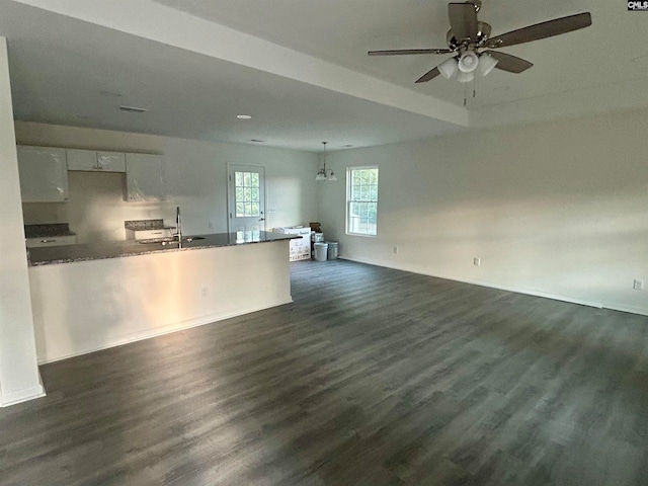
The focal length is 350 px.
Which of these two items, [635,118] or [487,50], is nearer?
[487,50]

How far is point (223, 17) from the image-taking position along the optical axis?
2.48 m

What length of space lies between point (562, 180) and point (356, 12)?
397cm

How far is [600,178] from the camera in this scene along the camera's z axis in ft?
14.7

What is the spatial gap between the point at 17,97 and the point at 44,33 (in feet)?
7.14

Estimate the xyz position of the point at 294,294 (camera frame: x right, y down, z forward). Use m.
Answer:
(-0.45, 0.77, 5.24)

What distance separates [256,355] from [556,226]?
4.44 metres

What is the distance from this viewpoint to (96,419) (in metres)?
2.30

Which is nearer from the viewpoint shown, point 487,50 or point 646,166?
point 487,50

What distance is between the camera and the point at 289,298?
4.86 meters

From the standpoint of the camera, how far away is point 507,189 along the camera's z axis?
5.35 m

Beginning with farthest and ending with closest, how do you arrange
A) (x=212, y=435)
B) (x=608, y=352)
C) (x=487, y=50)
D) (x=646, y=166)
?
(x=646, y=166)
(x=608, y=352)
(x=487, y=50)
(x=212, y=435)

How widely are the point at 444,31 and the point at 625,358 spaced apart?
130 inches

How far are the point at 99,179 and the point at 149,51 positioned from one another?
4058 mm

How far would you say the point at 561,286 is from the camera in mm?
4938

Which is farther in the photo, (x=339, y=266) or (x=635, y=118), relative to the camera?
(x=339, y=266)

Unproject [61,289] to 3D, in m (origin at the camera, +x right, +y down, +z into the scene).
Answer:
(-2.36, 0.41, 3.12)

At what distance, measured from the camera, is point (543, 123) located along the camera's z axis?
488 cm

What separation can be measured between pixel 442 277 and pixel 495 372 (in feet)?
11.2

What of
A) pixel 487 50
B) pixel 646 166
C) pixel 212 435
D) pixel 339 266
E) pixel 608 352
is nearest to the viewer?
pixel 212 435

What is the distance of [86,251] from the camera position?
3385 millimetres

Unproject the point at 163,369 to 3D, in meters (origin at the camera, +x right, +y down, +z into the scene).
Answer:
(-1.38, 1.08, 2.98)

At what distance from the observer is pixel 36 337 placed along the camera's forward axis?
303 cm
